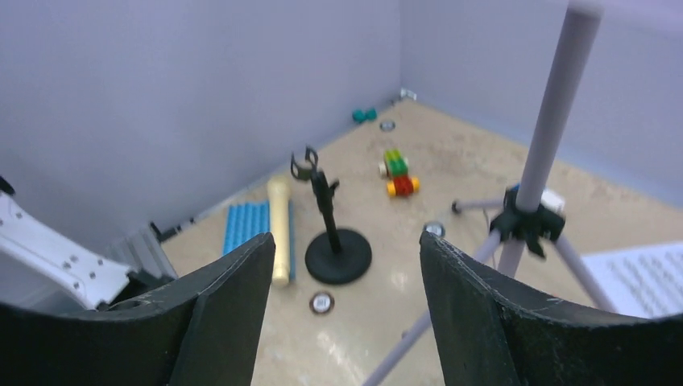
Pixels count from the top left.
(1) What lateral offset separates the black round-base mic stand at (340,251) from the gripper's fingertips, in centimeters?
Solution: left by 1.1 centimeters
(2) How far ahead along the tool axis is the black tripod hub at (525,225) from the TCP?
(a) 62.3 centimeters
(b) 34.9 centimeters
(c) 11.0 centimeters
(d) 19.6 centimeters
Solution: c
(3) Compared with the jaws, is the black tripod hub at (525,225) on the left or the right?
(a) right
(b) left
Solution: a
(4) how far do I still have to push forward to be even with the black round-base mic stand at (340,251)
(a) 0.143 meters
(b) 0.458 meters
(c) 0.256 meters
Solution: c
